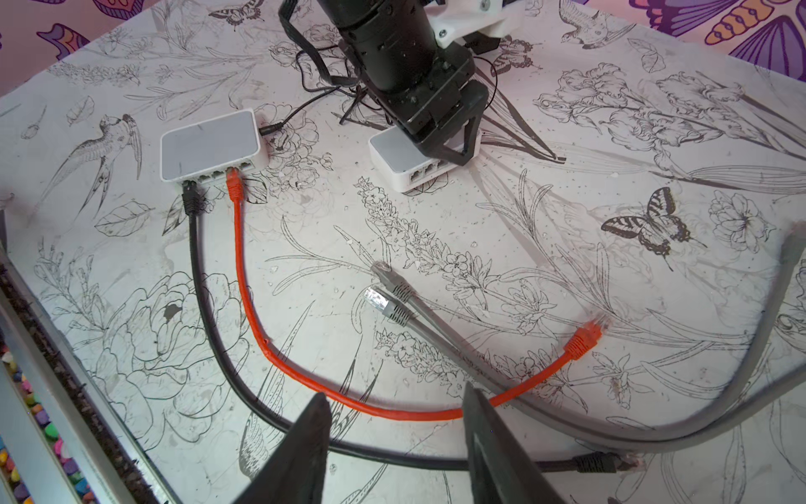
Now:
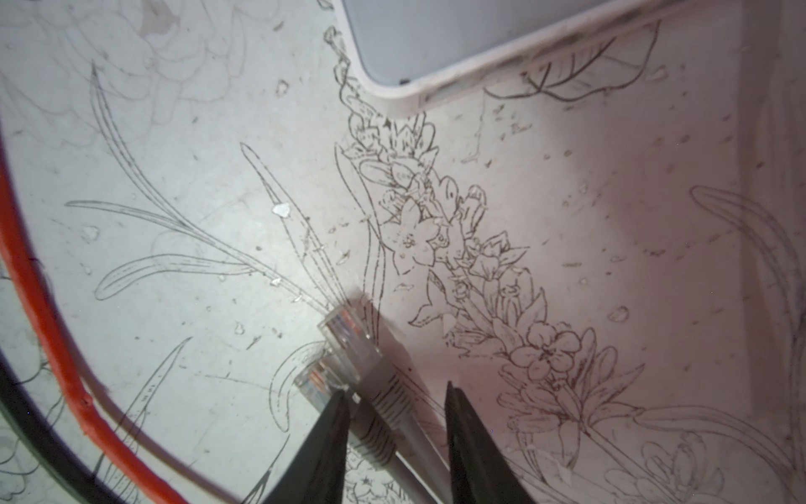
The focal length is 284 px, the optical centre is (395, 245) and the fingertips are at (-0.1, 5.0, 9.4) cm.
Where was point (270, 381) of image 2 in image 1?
[351, 309]
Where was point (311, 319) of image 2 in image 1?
[365, 277]
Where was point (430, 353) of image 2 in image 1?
[413, 277]
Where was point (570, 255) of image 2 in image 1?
[449, 230]
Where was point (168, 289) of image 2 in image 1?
[305, 282]
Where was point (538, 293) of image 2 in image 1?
[444, 245]
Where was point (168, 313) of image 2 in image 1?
[304, 292]
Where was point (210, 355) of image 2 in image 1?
[323, 306]
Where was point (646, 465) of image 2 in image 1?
[514, 298]
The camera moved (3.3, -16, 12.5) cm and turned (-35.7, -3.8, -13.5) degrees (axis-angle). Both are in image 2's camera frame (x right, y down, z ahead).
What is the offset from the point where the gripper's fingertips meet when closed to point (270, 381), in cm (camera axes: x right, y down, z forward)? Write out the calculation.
In image 1: (351, 309)
Lens distortion: small
Corrected for the turn = (351, 309) rotated by (35.7, 3.8, 13.5) degrees = (376, 115)
Shift in y = 115 - 381 = -266 px
Pixels from centre = 115 - 245 = -130 px
Depth = (focal length * move down - pixels from centre * move ahead) / shift = (284 * (-16) - (-130) * 12.5) / (-266) = (-4544 - (-1625)) / (-266) = -2919 / (-266) = 11.0 cm
Right of the camera ≈ -4.8 cm
Down from the camera ≈ 4.9 cm
From the fingertips = (right, down, depth) - fingertips = (-4.8, 4.9, 11.0) - (-0.1, 5.0, 9.4) = (-4.7, -0.1, 1.6) cm
Between the fingers? no
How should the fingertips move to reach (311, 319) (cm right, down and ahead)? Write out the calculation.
In image 1: (365, 277)
Lens distortion: small
Corrected for the turn = (365, 277) rotated by (35.7, 3.8, 13.5) degrees = (397, 81)
Shift in y = 81 - 319 = -238 px
Pixels from centre = 81 - 245 = -164 px
Depth = (focal length * move down - pixels from centre * move ahead) / shift = (284 * (-16) - (-164) * 12.5) / (-238) = (-4544 - (-2050)) / (-238) = -2494 / (-238) = 10.5 cm
Right of the camera = (x - centre x) * depth / focal length = (311 - 395) * 10.5 / 284 = -3.1 cm
Down from the camera = (y - centre y) * depth / focal length = (319 - 245) * 10.5 / 284 = 2.7 cm
From the fingertips = (right, down, depth) - fingertips = (-3.1, 2.7, 10.5) - (-0.1, 5.0, 9.4) = (-3.0, -2.3, 1.1) cm
Between the fingers? no
